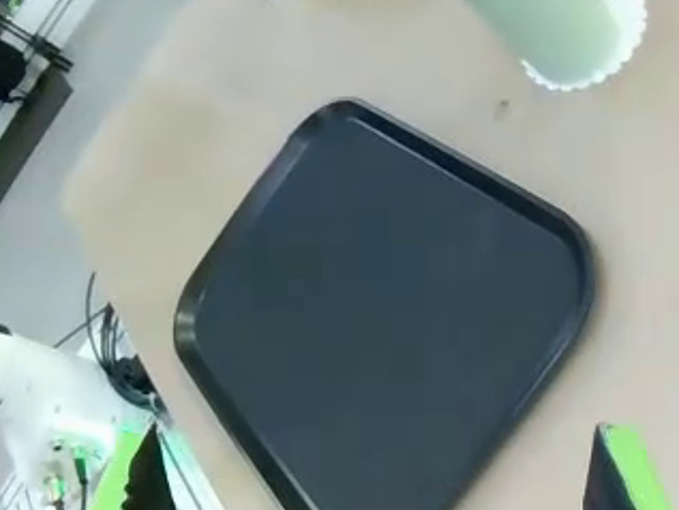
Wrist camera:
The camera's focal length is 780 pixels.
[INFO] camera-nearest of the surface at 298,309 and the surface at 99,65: the surface at 298,309
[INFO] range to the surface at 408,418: 48 centimetres
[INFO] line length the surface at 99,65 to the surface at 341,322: 344 centimetres
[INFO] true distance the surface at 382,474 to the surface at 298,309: 16 centimetres
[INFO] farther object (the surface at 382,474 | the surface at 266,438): the surface at 266,438
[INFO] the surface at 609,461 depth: 12 centimetres
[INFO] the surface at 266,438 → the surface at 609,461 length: 45 centimetres
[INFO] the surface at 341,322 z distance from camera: 55 centimetres
